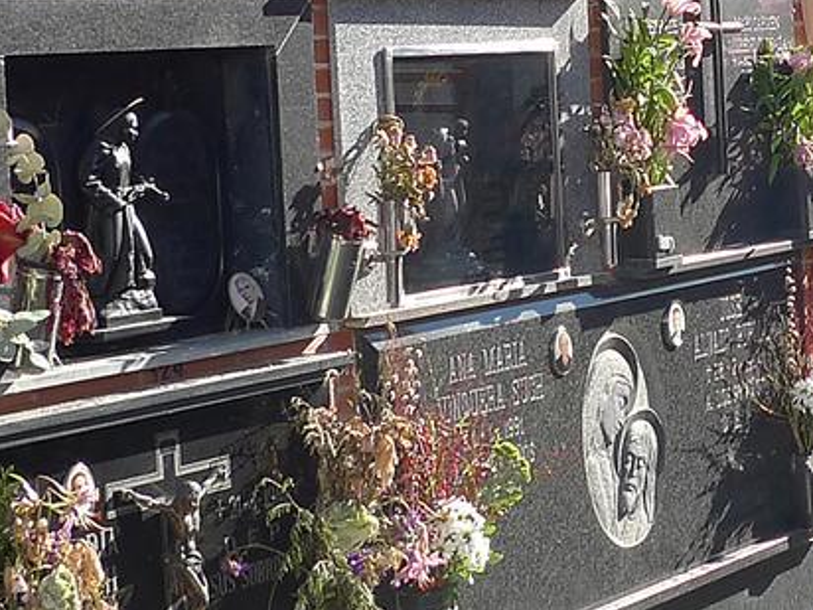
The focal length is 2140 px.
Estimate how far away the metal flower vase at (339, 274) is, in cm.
756.2
